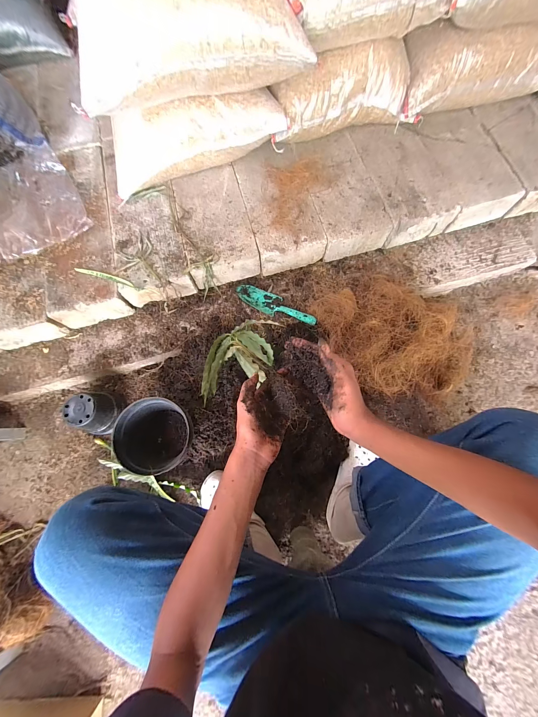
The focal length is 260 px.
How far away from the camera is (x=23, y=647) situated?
606 millimetres

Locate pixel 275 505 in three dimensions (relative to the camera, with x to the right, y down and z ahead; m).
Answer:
(0.017, 0.396, 0.696)

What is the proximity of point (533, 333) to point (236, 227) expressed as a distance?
98.1 cm

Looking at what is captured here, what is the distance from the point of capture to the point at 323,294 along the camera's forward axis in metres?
0.745

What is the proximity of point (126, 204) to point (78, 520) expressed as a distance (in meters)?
0.863

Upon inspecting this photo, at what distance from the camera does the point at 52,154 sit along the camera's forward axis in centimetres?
86.5

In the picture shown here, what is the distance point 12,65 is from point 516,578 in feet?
6.812

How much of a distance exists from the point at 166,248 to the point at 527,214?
1.168 metres

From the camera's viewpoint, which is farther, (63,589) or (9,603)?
(9,603)

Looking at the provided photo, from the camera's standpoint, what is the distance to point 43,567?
31.3 cm

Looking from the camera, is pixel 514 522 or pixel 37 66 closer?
pixel 514 522

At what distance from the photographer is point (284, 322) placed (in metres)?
0.789

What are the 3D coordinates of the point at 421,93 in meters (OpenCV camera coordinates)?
(0.442, -0.770, 0.748)

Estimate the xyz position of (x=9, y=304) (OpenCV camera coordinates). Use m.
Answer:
(-0.734, -0.152, 0.729)

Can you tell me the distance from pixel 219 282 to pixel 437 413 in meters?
0.772

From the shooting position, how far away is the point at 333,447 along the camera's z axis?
690 mm

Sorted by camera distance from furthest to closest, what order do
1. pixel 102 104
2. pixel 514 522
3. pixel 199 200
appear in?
pixel 199 200 > pixel 102 104 > pixel 514 522

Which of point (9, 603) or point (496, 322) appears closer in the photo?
point (9, 603)

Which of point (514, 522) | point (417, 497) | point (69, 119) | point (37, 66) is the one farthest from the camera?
point (37, 66)

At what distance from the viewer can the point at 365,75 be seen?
706 millimetres

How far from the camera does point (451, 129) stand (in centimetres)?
83.2

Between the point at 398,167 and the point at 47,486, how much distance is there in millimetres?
1411

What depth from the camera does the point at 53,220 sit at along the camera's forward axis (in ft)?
2.579
